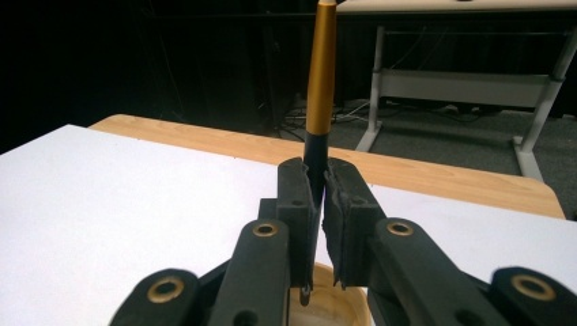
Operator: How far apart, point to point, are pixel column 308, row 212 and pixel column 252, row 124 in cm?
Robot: 170.3 centimeters
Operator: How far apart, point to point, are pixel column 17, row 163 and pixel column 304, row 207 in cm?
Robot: 59.9 centimeters
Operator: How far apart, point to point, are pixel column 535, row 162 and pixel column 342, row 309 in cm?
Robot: 175.4 centimeters
